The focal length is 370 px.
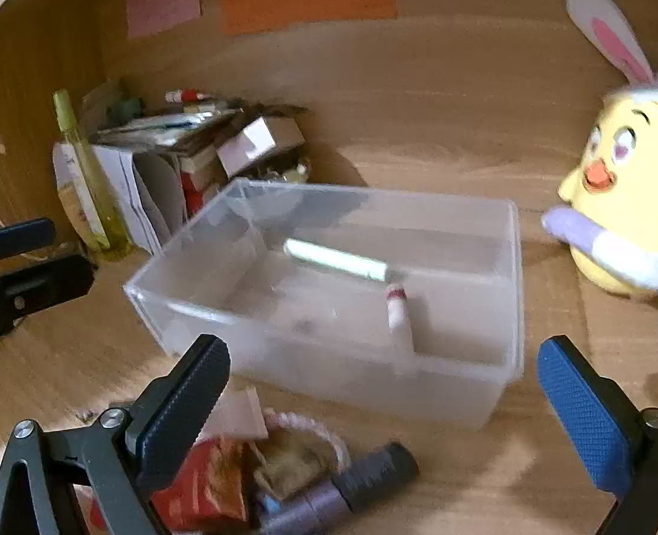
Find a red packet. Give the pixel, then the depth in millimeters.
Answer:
(203, 485), 170 millimeters

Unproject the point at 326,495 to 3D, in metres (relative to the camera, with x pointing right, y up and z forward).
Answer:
(-0.006, -0.119, 0.165)

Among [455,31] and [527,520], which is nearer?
[527,520]

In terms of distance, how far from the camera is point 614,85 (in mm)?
245

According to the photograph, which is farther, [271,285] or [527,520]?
[271,285]

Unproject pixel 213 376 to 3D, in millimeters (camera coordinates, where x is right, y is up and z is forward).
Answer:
(-35, -33, 103)

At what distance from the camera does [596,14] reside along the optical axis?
0.196 m

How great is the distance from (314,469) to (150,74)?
0.525 meters

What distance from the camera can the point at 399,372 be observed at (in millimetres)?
179

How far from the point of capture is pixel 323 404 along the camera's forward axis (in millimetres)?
240

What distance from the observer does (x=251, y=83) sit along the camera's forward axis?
39.8 centimetres

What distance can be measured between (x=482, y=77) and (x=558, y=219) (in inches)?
6.49

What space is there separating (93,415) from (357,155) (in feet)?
1.250

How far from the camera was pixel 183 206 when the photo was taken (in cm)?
40.0

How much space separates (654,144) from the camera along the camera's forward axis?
16.9cm

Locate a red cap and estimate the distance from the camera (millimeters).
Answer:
[398, 309], 271 millimeters

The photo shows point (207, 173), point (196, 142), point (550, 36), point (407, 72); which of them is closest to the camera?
point (550, 36)

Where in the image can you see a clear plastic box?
[329, 372]

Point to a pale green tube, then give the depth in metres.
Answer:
(336, 260), 0.333 metres

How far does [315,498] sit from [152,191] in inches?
12.86

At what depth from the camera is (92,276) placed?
0.139 meters
